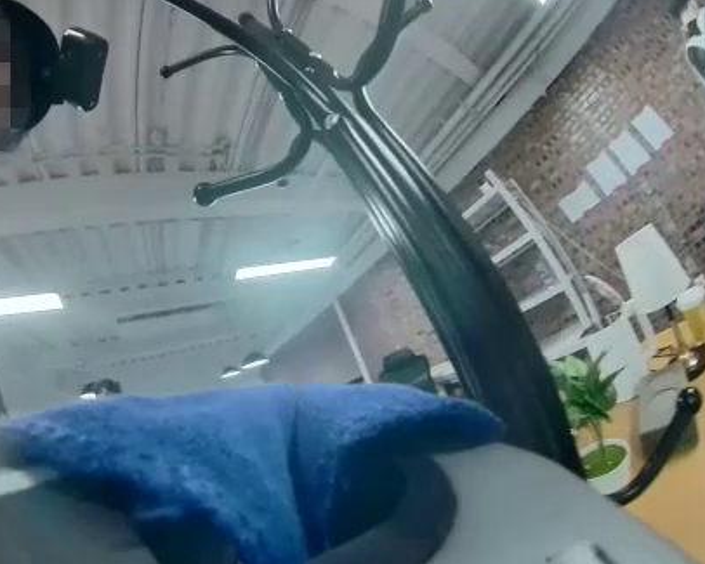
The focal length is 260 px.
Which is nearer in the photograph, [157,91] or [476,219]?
[157,91]

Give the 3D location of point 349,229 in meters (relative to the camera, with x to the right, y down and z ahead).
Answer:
(-0.028, -0.755, 3.794)

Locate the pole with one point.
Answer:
[436,261]

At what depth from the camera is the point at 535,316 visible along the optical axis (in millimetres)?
2370

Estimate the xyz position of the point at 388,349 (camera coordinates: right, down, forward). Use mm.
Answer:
(531, 986, 3858)

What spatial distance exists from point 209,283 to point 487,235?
350.1cm

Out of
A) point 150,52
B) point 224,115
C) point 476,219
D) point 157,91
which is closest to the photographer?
point 150,52

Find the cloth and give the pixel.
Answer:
(242, 469)

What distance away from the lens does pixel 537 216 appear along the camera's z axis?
2.155 meters

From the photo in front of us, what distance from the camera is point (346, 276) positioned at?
4.311 m

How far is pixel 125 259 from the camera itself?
2.199 metres

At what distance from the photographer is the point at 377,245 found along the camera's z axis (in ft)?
12.290

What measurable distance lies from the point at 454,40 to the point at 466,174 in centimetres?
130.2

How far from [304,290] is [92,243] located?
352.1 cm

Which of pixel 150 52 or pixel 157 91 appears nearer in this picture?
pixel 150 52

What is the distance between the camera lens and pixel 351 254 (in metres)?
3.932

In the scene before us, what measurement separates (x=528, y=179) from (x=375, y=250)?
83.49 inches

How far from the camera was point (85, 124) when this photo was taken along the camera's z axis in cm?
96.5

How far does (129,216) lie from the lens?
1.464 m
